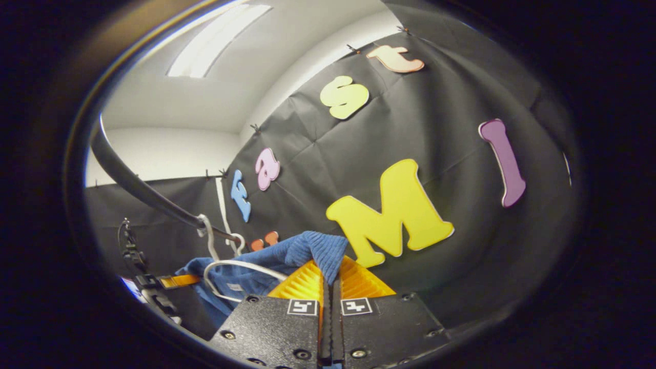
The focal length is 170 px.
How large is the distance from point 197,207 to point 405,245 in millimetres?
1327

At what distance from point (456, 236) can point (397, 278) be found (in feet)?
0.789

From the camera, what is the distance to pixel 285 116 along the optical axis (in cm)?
81.0

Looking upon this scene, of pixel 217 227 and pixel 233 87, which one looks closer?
pixel 217 227

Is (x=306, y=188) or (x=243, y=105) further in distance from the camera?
(x=243, y=105)

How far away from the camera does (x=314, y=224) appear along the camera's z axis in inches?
24.51

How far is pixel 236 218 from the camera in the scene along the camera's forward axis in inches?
39.91

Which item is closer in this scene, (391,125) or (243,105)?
(391,125)

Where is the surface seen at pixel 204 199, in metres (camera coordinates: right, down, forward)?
(-0.962, 0.090, 0.995)

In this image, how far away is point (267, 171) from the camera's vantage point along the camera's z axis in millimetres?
836

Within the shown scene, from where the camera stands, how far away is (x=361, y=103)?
56.0cm

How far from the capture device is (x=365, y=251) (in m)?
0.493

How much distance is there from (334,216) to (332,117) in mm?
457

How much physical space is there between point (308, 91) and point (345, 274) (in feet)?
3.025

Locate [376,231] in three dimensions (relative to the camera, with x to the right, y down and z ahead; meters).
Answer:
(0.142, 0.147, 0.471)

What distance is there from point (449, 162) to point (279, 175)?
2.342ft

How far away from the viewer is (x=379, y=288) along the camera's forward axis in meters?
0.080

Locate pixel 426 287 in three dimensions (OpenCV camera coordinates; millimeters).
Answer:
(308, 357, 367)

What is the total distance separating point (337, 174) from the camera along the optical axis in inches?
23.06

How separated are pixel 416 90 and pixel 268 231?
38.13 inches

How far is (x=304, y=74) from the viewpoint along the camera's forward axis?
120.4 cm

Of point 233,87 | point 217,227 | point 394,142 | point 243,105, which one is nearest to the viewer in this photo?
point 394,142

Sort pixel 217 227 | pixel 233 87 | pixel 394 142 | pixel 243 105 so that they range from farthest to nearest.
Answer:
pixel 243 105 → pixel 233 87 → pixel 217 227 → pixel 394 142
